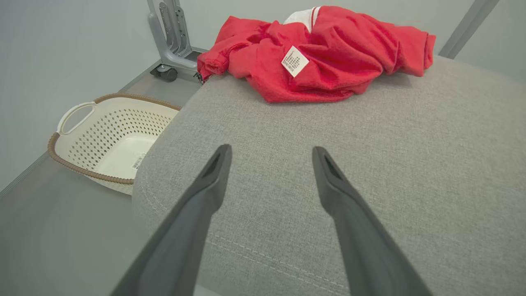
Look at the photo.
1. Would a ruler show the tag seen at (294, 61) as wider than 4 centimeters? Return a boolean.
False
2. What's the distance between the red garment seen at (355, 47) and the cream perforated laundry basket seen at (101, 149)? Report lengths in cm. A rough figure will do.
The distance is about 67 centimeters.
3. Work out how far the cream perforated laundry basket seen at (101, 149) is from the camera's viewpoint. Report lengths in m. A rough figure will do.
0.55 meters from the camera.
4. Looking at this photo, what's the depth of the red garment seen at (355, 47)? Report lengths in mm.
Maybe 228 millimeters.
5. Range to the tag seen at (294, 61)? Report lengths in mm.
It's 238 millimeters away.
